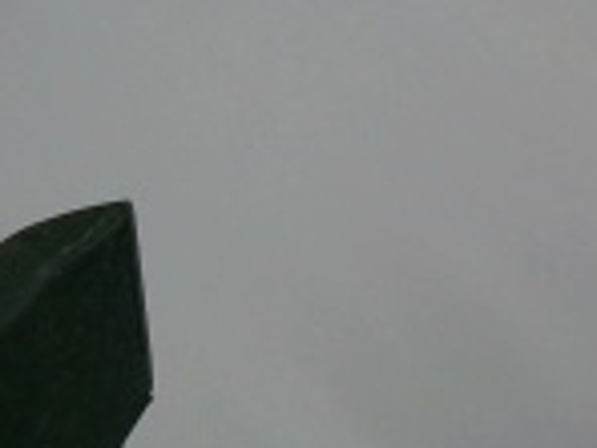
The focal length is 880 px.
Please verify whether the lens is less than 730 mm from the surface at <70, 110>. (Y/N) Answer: Y.
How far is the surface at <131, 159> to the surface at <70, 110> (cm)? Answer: roughly 3.0 cm
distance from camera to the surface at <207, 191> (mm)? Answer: It's 282 mm away.
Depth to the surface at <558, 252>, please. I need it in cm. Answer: About 26.6 cm from the camera.
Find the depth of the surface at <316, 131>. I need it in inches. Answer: Close to 11.7 in.
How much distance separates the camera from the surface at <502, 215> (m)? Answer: 0.275 m or so.
